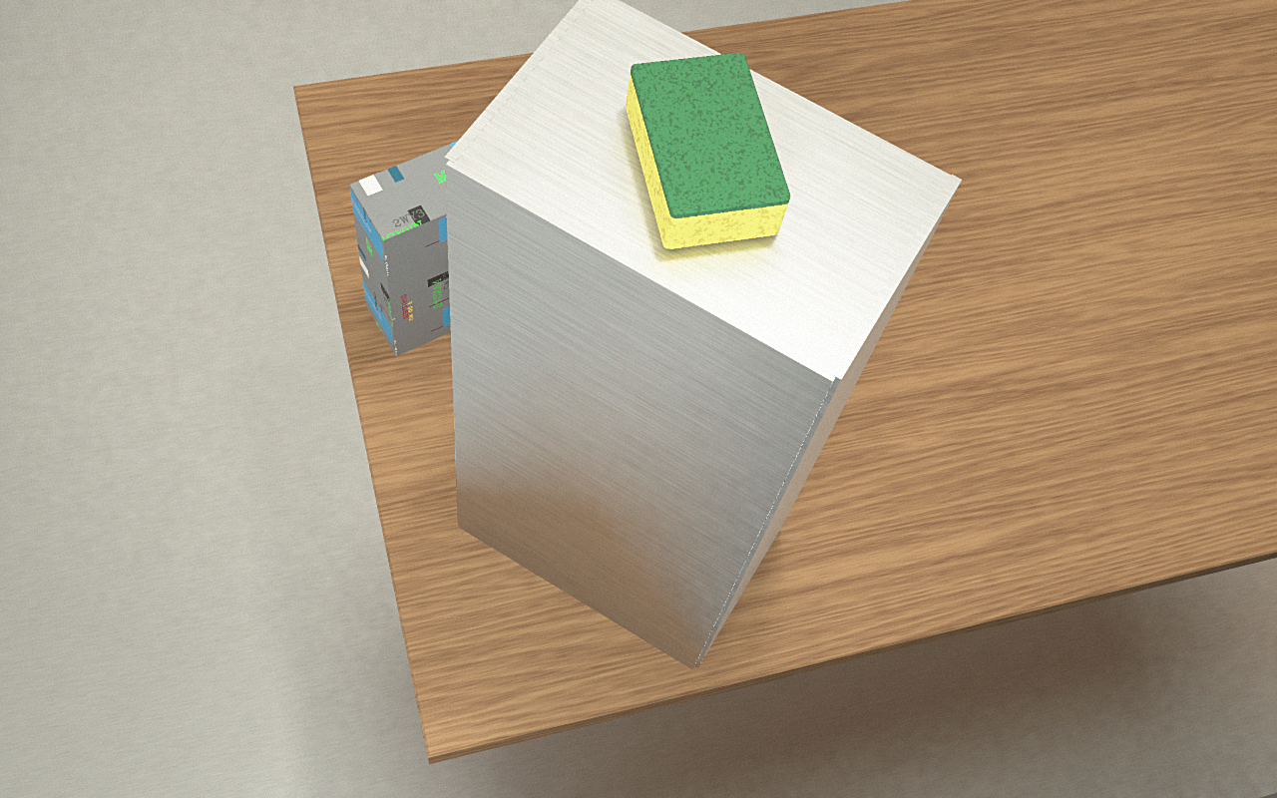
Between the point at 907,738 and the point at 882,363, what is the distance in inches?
33.61

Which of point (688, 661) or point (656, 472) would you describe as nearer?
point (656, 472)

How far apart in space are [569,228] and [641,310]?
2.59 inches

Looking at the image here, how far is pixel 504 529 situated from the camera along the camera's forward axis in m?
1.25

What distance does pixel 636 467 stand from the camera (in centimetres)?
99.4

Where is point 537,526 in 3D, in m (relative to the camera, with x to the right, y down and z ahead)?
(-0.087, 0.109, 1.195)

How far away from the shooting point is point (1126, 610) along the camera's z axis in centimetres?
221.1

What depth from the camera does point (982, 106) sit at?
5.290 ft

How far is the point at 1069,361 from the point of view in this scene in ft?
4.81

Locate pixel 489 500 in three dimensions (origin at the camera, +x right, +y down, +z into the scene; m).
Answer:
(-0.130, 0.088, 1.208)

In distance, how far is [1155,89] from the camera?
1.65 meters

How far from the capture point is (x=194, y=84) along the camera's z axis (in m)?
2.49

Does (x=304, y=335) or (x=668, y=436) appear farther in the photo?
(x=304, y=335)

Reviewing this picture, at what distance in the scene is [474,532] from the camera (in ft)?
4.25

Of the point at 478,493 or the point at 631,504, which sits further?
the point at 478,493

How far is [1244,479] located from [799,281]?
32.75 inches

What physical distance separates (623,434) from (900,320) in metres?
0.59
